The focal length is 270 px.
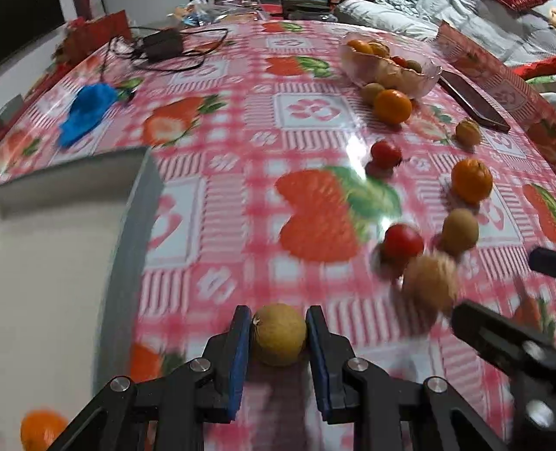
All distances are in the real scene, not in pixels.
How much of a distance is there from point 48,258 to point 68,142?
15.5 cm

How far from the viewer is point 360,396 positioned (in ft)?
0.202

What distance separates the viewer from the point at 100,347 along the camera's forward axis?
0.269 ft

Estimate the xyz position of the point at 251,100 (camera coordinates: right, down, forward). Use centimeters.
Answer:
(-2.6, -12.5, 24.3)

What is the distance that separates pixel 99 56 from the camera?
362 millimetres

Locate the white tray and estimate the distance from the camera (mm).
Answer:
(66, 255), 141 mm

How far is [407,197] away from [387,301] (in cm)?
8.1

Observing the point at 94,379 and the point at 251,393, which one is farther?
the point at 251,393

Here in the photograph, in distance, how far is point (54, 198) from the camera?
0.542 feet

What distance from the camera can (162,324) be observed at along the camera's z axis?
12.1 cm

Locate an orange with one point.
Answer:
[40, 433]

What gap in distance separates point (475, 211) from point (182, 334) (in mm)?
218

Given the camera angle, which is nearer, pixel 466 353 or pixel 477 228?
pixel 466 353

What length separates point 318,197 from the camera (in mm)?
169

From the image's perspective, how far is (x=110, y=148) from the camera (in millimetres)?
209

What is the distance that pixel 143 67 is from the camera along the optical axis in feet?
1.116

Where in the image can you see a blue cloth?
[86,111]

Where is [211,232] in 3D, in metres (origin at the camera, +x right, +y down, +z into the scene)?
(-0.039, 0.004, 0.153)

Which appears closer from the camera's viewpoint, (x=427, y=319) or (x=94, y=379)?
(x=94, y=379)

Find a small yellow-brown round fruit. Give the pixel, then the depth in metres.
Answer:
(279, 334), 0.098 metres

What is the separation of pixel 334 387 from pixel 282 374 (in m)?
0.051
